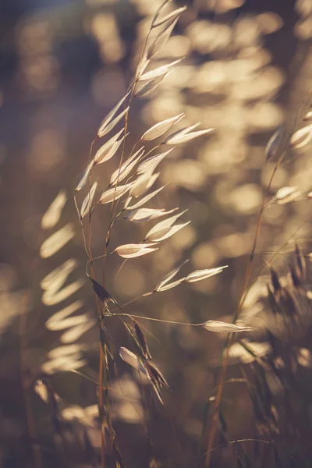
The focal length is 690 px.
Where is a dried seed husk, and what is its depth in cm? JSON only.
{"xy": [147, 214], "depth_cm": 27.7}
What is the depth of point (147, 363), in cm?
27.5
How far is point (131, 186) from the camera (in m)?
0.279
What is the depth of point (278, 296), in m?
0.304
